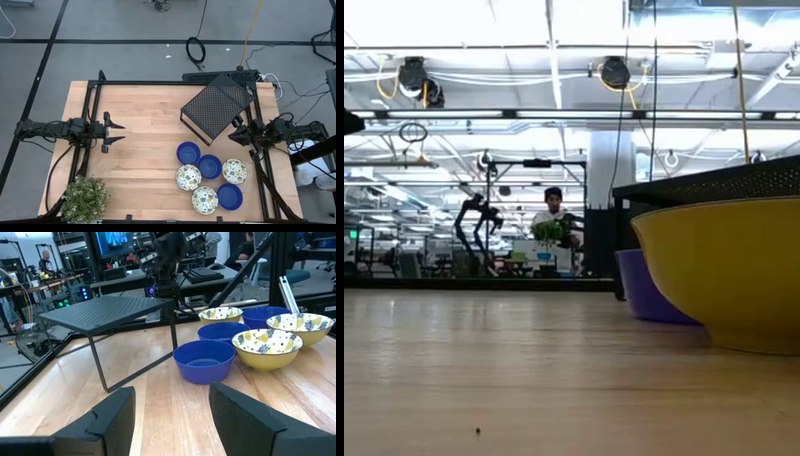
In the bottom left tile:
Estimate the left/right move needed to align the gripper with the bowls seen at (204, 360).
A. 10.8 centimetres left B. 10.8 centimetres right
B.
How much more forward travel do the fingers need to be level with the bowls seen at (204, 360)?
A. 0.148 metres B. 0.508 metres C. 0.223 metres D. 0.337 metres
D.
